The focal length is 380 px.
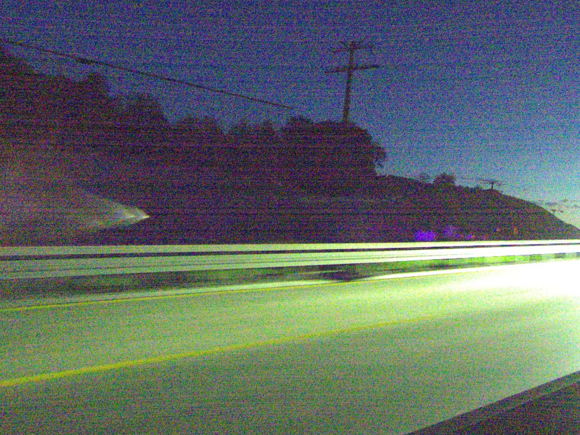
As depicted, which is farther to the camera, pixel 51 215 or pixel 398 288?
pixel 51 215

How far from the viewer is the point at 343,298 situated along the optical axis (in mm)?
7469

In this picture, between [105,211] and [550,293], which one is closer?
[550,293]

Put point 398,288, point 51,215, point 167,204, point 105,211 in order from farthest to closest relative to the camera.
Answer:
point 167,204, point 105,211, point 51,215, point 398,288

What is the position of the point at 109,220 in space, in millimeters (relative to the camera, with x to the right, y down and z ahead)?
(-23468, 404, 50329)

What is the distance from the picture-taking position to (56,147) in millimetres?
75302

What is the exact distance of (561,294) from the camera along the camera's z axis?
26.6 ft

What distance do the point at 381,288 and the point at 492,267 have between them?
6.44 meters

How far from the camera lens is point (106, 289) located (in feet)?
25.0

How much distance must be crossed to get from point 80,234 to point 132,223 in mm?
6319

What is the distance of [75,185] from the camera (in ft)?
188

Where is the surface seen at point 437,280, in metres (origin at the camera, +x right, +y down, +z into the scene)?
(3.97, 1.63, 9.97)

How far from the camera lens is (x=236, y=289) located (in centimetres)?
828

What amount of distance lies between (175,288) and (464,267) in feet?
31.1

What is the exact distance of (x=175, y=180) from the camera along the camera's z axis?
7529 centimetres

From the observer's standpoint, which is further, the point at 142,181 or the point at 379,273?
the point at 142,181

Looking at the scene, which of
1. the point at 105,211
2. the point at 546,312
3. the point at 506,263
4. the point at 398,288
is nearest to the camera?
the point at 546,312

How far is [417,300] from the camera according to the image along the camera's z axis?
7.44 m

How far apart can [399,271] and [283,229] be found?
5713 centimetres

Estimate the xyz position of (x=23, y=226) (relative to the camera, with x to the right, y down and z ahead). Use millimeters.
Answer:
(-30154, 1028, 44093)

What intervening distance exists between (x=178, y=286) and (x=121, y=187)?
59.3 meters

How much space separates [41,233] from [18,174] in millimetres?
20062

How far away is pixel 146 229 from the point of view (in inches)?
1966
